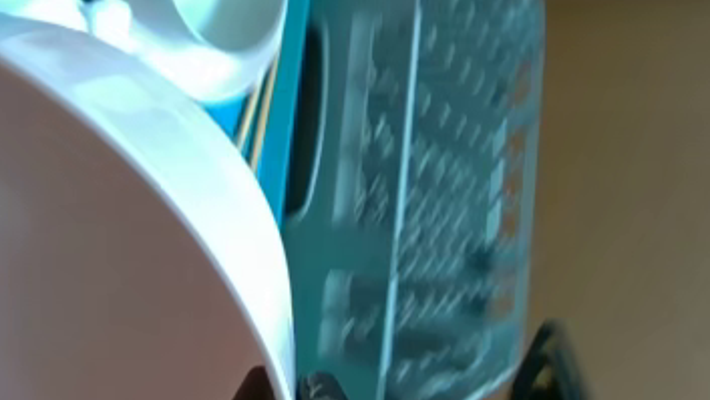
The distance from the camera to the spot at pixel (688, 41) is 103.1 centimeters.
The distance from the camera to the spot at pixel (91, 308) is 13.0 centimeters.
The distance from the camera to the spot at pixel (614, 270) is 105.6 centimeters.
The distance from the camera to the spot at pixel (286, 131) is 48.2 centimeters.
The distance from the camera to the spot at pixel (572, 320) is 107.6 centimeters.
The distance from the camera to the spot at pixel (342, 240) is 47.7 centimeters.
